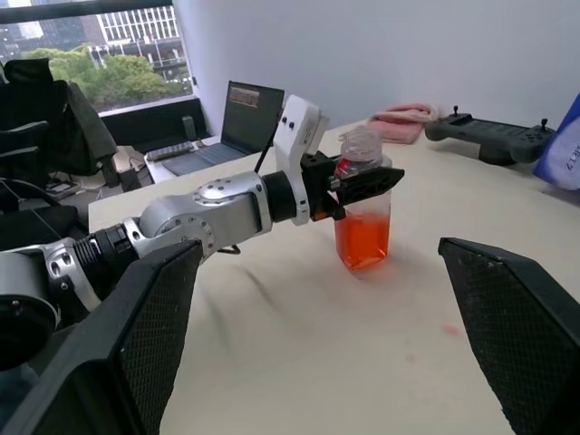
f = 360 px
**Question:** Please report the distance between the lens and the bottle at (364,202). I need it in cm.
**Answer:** Its depth is about 37.8 cm.

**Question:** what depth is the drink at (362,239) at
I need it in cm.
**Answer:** The camera is 40.5 cm from the drink at (362,239).

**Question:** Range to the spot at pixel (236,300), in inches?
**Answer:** The depth is 16.1 in.

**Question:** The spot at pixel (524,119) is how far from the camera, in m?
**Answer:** Depth: 0.622 m.

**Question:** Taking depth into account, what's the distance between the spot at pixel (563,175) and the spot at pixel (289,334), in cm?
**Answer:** 42.3 cm

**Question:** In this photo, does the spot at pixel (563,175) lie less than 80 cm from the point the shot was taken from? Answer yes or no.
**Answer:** Yes.

